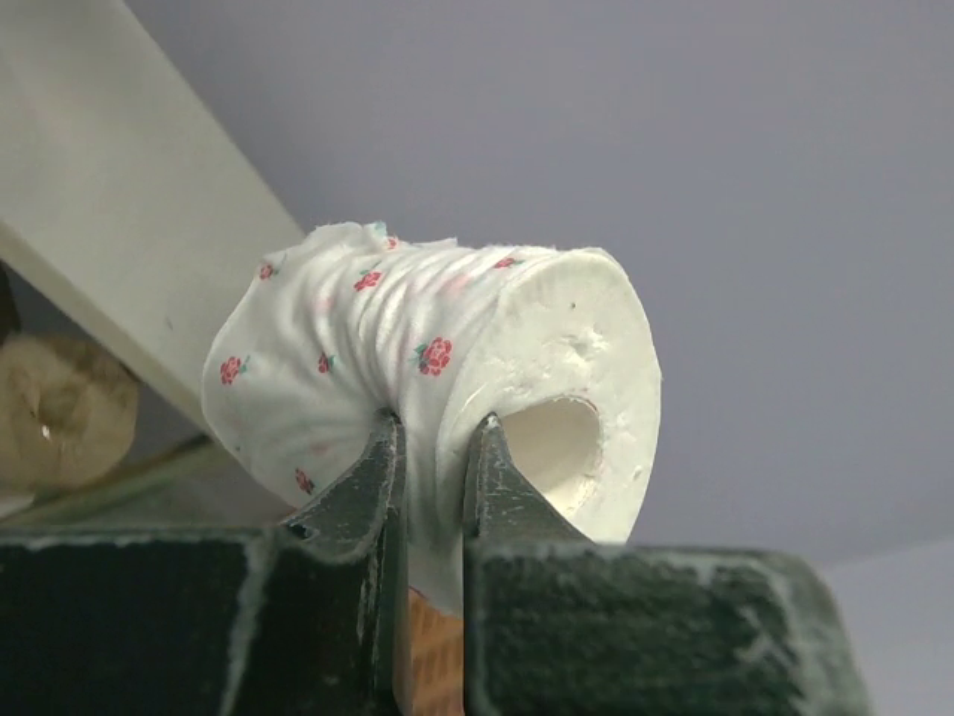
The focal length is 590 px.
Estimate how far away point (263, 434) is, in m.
0.17
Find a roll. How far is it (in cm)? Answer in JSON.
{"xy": [355, 321], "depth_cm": 15.0}
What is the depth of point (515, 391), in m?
0.14
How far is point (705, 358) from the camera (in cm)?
56.1
